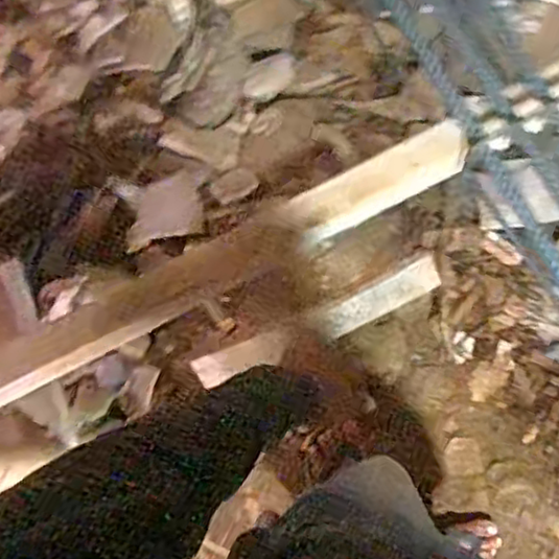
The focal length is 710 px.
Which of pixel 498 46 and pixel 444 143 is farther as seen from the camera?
pixel 498 46

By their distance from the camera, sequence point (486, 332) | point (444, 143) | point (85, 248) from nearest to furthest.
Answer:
point (444, 143) < point (486, 332) < point (85, 248)

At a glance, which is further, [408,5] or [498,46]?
[408,5]

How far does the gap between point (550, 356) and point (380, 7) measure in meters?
0.900

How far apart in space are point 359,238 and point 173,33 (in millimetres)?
644

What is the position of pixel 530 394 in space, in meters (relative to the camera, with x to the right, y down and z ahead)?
(0.495, 0.227, 1.342)

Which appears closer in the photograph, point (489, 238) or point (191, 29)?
point (489, 238)

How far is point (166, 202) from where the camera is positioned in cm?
159.3

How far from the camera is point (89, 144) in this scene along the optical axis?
162.6 centimetres

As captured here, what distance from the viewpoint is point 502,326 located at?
1.411 m

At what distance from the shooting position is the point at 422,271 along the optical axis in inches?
39.71

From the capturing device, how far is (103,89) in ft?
5.422

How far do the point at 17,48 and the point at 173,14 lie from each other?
33.9 centimetres

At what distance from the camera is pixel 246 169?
159.4 centimetres

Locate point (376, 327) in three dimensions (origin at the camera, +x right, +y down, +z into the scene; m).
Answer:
(0.200, 0.098, 1.429)

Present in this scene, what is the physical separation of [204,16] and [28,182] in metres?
0.538

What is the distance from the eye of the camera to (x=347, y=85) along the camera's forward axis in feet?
5.306

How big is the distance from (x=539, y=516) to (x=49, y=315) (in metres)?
1.054

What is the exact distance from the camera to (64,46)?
5.364 feet

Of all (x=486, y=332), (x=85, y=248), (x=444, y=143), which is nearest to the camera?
(x=444, y=143)

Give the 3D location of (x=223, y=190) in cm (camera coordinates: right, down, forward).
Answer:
(-11.7, -19.3, 158.5)

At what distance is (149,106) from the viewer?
1.648 meters

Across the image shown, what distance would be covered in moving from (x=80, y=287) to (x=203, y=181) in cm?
34.1
